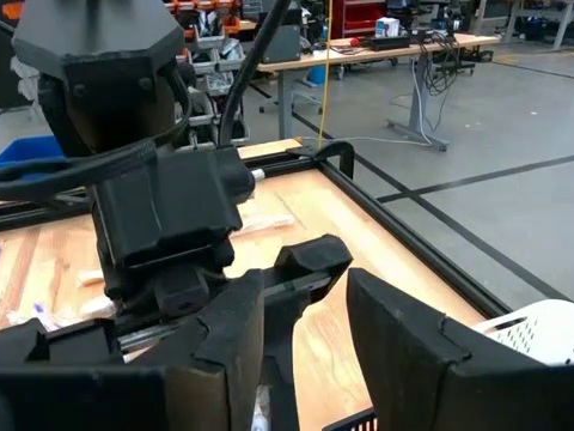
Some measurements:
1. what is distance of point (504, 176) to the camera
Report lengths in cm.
Its depth is about 262.9 centimetres.
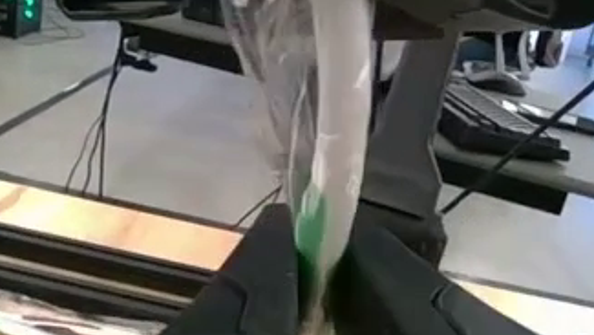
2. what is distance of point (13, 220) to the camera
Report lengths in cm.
Its depth is about 55.5 centimetres.
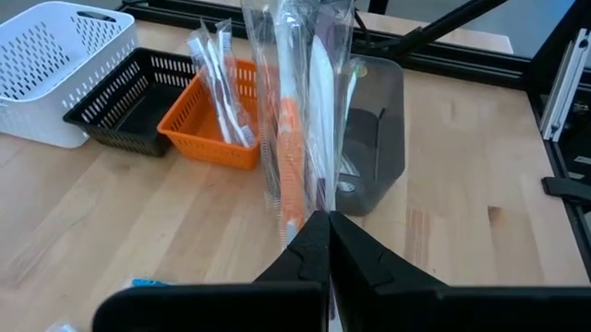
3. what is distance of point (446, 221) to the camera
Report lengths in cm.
Its depth is about 33.0 centimetres.
